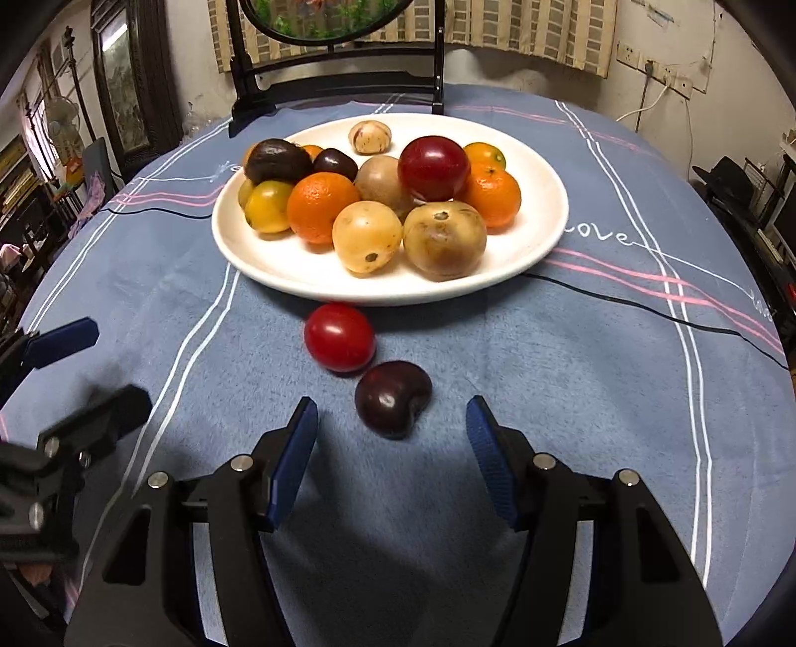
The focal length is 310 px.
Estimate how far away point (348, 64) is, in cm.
80.8
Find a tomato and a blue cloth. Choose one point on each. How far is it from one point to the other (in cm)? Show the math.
Tomato: at (338, 335), depth ≈ 12.5 cm
Blue cloth: at (393, 547), depth ≈ 9.5 cm
Offset across the image ≈ 8.4 cm
Depth offset = 12.5 − 9.5 = 3.0 cm
Distance = √(offset across the image² + depth offset²) = √(8.4² + 3.0²) = 8.9 cm
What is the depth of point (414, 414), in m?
0.116
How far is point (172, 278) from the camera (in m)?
0.186
